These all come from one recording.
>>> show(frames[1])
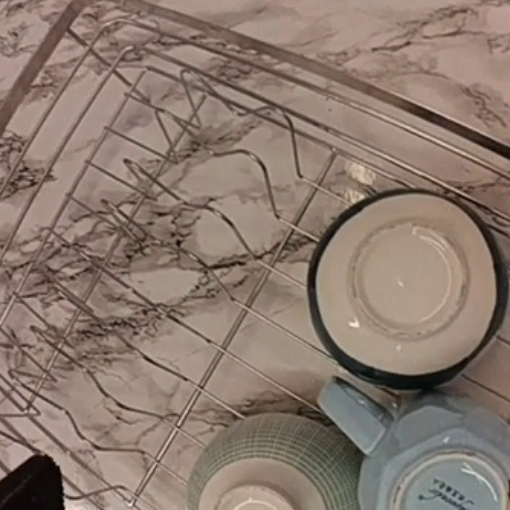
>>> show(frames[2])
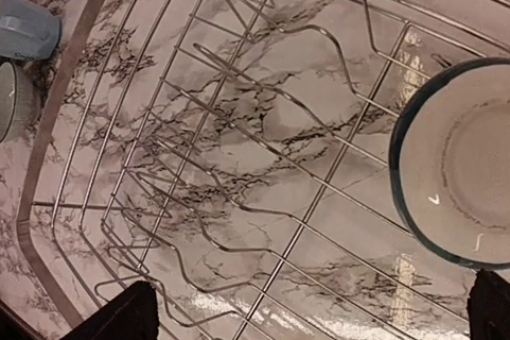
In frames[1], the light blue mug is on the right.
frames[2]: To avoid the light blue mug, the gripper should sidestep right.
